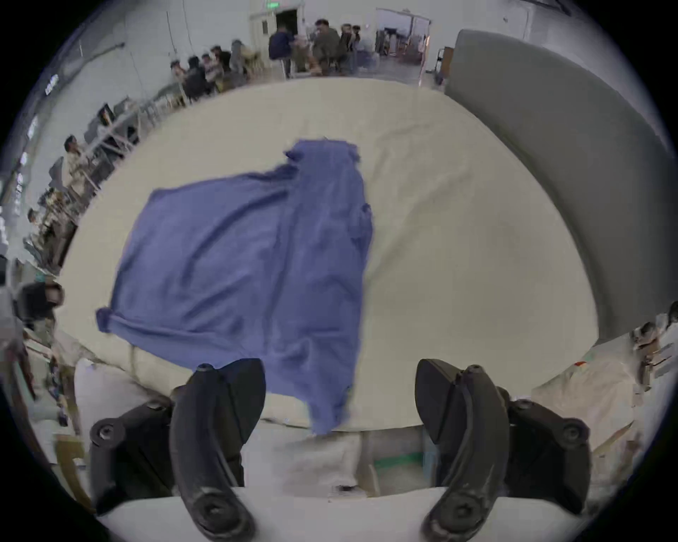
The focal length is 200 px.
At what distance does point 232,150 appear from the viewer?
43.0 centimetres

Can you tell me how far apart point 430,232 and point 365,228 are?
4.48 inches

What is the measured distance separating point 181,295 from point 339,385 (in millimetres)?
269

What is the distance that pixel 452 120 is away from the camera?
1.820 feet

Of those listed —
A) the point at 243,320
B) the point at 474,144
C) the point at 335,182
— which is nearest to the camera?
the point at 243,320

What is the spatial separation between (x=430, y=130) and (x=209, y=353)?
76.2cm

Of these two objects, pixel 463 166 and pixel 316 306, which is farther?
pixel 463 166

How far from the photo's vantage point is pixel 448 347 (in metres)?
0.24

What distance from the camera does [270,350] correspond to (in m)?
0.23

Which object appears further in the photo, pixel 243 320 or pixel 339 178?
pixel 339 178

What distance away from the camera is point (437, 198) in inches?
13.38

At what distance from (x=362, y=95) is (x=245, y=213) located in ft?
2.47

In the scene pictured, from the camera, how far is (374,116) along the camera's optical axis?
1.653 ft

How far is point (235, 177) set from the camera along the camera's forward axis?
0.37 meters

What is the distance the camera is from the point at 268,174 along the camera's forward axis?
0.35m

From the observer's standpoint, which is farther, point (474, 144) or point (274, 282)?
point (474, 144)

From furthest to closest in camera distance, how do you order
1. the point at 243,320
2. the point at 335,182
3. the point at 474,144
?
1. the point at 474,144
2. the point at 335,182
3. the point at 243,320

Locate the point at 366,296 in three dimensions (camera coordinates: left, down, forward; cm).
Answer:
(-3.8, 3.5, 27.2)

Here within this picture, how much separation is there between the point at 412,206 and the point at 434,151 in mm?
246

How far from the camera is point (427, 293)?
0.27m

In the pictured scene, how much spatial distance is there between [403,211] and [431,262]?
101mm

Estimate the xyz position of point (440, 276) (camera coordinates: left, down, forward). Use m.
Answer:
(-0.154, 0.008, 0.281)

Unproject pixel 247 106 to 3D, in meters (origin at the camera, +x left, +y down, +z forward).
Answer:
(0.394, -0.712, 0.611)
